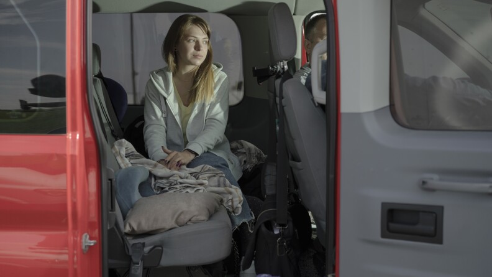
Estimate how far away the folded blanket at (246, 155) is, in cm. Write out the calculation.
Opposite edges: (232, 141), (249, 171)
Physical span ≈ 20.5 cm
Apparent span = √((249 - 232)² + (171 - 141)²) = 34 px
Focal length ≈ 690 px
Depth = focal length × physical span / apparent span = 690 × 20.5 / 34 = 416.0 cm
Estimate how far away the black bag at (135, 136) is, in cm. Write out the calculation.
Opposite edges: (142, 115), (147, 157)
Physical span ≈ 27.0 cm
Apparent span = √((147 - 142)² + (157 - 115)²) = 42 px
Depth = focal length × physical span / apparent span = 690 × 27.0 / 42 = 443.6 cm
